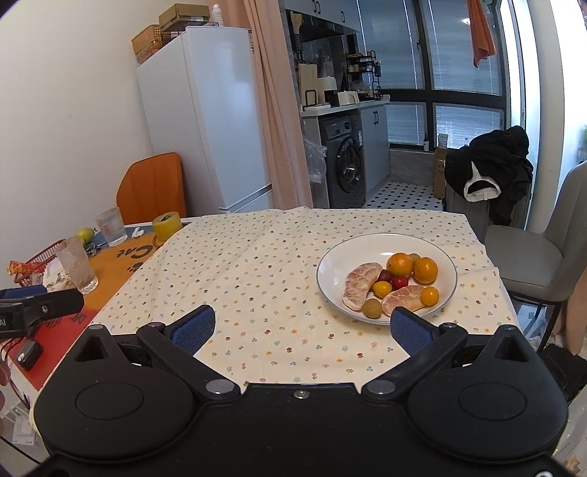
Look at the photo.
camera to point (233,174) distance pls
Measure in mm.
Maybe 1212 mm.
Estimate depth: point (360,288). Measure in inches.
I'd estimate 14.9 in.
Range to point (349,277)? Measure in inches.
It's 15.8 in away.
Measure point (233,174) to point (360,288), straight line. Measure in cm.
roughly 100.0 cm
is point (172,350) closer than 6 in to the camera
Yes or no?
Yes.
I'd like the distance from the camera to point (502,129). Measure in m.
Roughly 1.951 m from the viewpoint.
